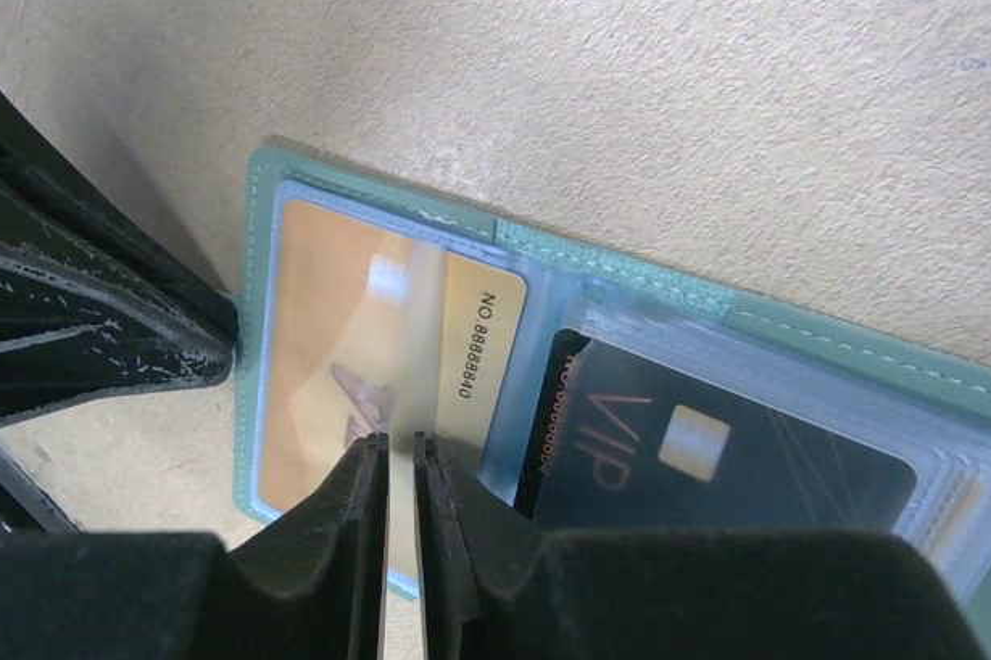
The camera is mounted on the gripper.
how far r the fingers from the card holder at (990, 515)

9.8 cm.

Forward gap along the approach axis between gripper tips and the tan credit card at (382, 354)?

1.9 cm.

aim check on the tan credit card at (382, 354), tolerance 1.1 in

Yes.

